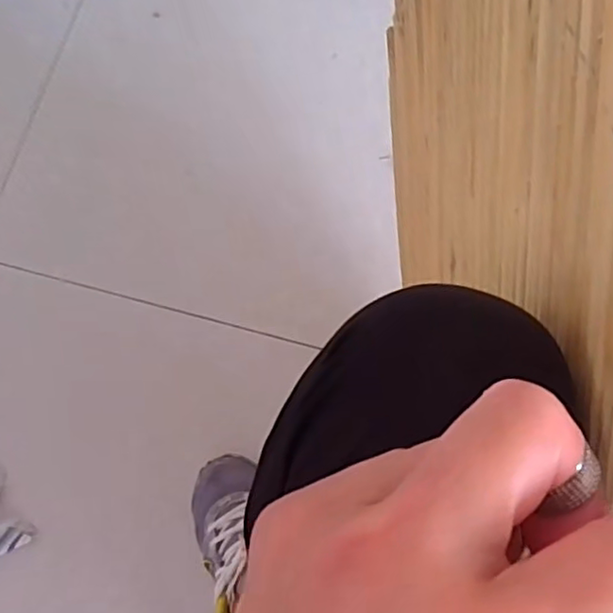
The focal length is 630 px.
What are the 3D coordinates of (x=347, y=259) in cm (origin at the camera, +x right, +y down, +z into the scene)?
(4.9, -5.4, 74.9)

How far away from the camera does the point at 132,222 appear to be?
0.810 meters

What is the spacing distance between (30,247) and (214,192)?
231 millimetres

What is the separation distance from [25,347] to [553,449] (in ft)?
2.450

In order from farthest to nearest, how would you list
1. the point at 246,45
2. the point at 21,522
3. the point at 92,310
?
the point at 246,45 > the point at 92,310 > the point at 21,522

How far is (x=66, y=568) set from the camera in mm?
717

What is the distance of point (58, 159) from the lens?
825 millimetres

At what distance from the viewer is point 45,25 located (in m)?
0.897

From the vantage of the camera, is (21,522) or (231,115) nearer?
(21,522)

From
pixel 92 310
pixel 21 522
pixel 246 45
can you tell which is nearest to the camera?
pixel 21 522

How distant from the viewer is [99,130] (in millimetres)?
835

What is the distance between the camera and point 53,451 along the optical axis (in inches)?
28.86

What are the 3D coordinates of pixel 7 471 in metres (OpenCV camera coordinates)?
(-0.339, 0.189, 0.723)

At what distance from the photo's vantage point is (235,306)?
2.542 feet

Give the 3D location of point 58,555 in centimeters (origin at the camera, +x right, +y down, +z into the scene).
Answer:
(-28.3, 28.5, 71.3)

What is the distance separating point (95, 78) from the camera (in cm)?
85.8

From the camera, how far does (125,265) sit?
79.9 centimetres

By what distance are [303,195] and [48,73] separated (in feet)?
1.238

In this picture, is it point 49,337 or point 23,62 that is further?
point 23,62

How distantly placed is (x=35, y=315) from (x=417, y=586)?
0.755 metres

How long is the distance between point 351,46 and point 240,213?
10.44 inches

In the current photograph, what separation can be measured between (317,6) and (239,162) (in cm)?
24.0

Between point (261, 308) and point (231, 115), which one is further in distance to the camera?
point (231, 115)
